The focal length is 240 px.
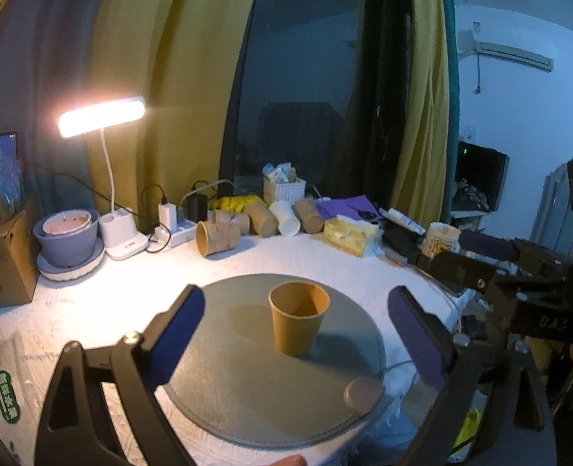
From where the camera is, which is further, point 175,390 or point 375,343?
point 375,343

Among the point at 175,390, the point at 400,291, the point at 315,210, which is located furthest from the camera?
the point at 315,210

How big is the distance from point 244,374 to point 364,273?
0.327 m

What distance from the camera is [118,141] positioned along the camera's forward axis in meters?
0.387

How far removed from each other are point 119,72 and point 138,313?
444 millimetres

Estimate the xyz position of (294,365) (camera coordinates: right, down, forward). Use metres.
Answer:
(0.009, 0.164, 0.270)

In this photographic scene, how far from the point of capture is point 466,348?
62mm

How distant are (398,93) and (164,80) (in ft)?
3.669

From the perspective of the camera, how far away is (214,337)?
0.978ft

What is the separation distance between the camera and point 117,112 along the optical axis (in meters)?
0.280

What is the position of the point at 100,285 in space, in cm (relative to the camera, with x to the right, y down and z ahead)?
(-33.5, 9.8, 33.6)

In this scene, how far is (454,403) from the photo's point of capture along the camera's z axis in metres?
0.043

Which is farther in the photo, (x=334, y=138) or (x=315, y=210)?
(x=334, y=138)

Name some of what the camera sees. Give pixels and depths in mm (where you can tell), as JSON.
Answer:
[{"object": "tissue pack", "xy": [351, 236], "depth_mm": 541}, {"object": "round grey mat", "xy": [232, 382], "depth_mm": 238}, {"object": "cardboard box", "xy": [2, 267]}, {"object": "brown paper cup", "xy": [297, 317]}, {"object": "lit desk lamp", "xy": [101, 119], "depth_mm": 267}, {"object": "white-clothed table", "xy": [137, 295], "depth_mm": 343}]

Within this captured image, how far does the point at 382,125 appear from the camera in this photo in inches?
42.67

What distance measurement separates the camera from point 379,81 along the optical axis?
0.986 m

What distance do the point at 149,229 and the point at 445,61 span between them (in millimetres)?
1517

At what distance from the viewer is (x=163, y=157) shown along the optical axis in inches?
19.34
